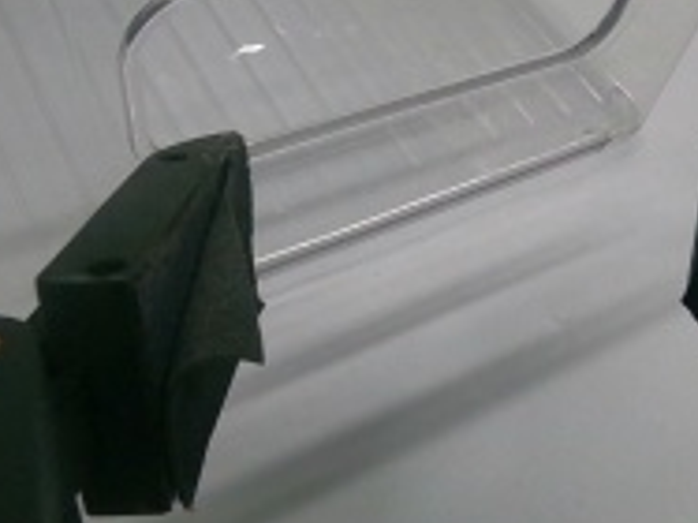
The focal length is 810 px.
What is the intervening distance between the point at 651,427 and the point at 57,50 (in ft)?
0.380

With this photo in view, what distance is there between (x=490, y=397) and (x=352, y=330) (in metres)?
0.028

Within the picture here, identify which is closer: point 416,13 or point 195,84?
point 195,84

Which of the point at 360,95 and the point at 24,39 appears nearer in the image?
the point at 24,39

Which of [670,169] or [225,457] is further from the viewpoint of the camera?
[670,169]

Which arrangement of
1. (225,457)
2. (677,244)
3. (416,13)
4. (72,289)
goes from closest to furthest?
(72,289) < (225,457) < (677,244) < (416,13)

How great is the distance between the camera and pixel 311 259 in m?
0.156

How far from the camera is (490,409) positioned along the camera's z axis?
0.471 feet

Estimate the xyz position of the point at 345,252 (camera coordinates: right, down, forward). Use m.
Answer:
(0.000, -0.002, 0.158)

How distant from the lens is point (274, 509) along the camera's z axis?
13.0cm

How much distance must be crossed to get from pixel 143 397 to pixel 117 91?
0.041 m

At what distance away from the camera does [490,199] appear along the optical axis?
170 mm

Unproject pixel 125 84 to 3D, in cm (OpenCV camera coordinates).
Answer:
(-2.6, -2.1, 9.9)

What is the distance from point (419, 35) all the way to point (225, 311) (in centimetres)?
12.0

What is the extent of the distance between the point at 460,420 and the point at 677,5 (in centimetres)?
8.8

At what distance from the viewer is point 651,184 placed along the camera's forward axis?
0.584 ft

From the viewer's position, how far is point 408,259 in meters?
0.159

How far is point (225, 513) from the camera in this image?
5.08 inches

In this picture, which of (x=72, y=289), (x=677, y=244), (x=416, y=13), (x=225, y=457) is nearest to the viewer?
(x=72, y=289)

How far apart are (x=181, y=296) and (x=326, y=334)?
0.066 metres

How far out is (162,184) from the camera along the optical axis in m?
0.092

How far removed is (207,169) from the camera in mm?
94

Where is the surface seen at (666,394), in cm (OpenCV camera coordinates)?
(6.1, 2.5, 14.9)
